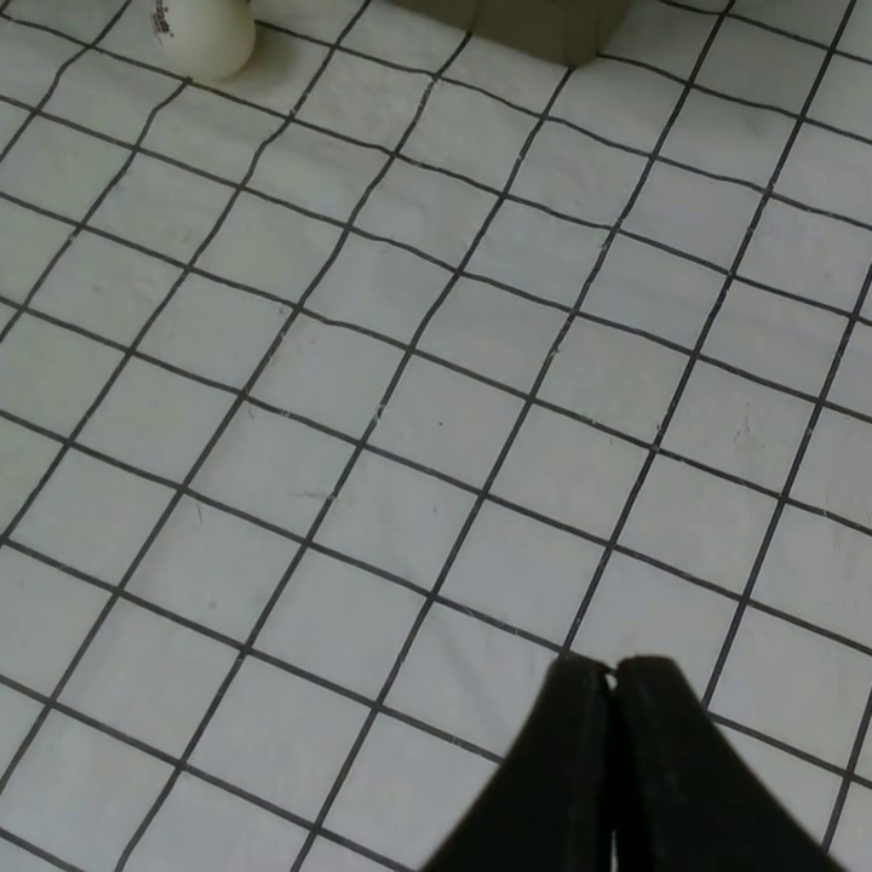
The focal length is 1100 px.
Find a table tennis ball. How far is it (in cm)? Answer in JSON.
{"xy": [216, 46], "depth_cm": 44.0}
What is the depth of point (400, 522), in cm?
37.8
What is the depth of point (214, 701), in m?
0.35
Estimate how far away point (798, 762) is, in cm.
34.4
